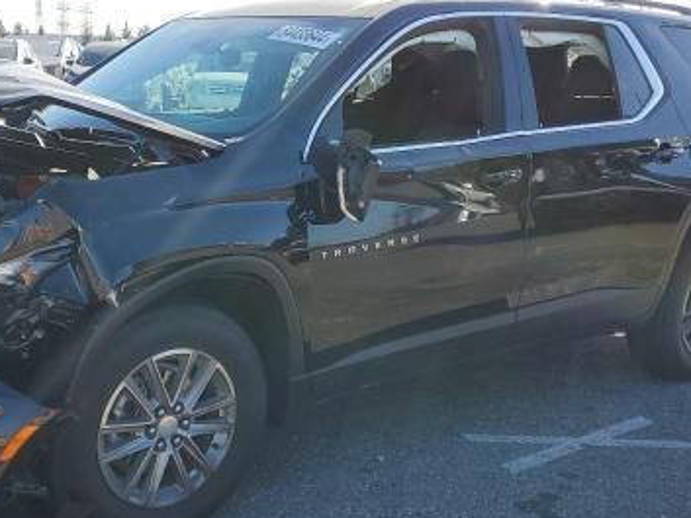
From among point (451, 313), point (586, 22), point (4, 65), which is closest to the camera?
point (4, 65)

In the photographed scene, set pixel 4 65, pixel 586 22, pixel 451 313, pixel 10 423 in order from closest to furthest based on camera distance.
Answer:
pixel 10 423 < pixel 4 65 < pixel 451 313 < pixel 586 22

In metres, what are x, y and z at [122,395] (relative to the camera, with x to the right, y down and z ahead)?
(-0.74, 0.46, 3.51)

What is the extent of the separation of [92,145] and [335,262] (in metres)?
0.98

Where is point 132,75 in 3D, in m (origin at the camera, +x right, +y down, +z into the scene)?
(-0.97, -0.84, 4.84)

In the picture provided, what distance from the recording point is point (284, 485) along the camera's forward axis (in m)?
4.27

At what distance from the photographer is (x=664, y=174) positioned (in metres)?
5.41

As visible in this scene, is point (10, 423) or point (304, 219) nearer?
point (10, 423)

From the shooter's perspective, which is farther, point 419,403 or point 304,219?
point 419,403

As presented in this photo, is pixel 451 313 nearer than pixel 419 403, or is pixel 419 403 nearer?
pixel 451 313

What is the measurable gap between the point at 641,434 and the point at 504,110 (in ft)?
5.50

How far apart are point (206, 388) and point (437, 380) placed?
2.17 m

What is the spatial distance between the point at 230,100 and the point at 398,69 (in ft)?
2.43

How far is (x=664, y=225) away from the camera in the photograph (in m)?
5.45

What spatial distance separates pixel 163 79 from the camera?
184 inches

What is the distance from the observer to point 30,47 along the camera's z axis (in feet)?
77.7

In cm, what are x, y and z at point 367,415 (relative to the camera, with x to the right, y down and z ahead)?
(10, 75, 514)

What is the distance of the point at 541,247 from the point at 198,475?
1.92 meters

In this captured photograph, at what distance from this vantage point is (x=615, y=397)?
5.65 meters

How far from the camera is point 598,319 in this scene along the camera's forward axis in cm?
531

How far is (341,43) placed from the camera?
13.8 ft

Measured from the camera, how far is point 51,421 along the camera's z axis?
10.4 feet

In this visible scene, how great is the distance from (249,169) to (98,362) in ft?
2.90
